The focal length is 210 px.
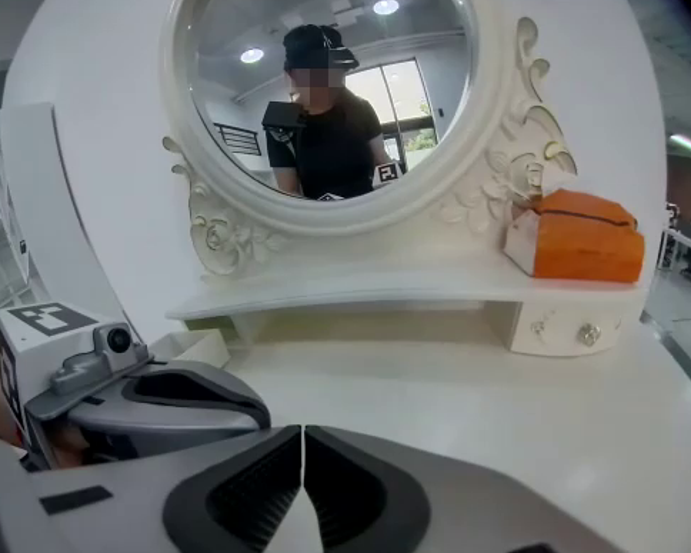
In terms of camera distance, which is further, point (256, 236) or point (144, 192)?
point (144, 192)

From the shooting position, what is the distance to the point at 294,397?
8.55 inches

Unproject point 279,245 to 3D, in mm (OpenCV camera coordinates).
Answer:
(-113, -57, 365)

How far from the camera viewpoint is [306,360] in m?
0.279

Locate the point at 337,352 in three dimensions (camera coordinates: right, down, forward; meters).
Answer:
(-0.009, 0.104, 0.287)

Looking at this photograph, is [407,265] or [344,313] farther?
[344,313]

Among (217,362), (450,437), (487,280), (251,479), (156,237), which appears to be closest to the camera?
(251,479)

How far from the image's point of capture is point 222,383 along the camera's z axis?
0.100 metres

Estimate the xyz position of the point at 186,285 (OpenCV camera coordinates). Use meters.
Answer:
(-0.434, 0.008, 0.499)

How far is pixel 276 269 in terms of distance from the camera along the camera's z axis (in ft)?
1.256

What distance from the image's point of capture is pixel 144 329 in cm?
66.1

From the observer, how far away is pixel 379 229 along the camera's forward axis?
321 millimetres

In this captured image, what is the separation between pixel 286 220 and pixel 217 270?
20.2 centimetres

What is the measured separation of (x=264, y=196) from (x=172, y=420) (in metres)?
0.328

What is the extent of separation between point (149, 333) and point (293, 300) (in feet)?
2.890

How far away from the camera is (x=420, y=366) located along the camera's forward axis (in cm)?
23.7

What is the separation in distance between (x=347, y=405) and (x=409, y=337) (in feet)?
0.435

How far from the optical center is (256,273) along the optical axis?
39.4cm

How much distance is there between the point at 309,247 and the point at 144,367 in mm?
287

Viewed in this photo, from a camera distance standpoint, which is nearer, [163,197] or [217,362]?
[217,362]

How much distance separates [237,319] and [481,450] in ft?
1.167

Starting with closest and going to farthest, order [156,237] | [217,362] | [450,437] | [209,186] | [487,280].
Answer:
[450,437] → [487,280] → [217,362] → [209,186] → [156,237]

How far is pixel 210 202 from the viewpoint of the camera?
1.157 feet
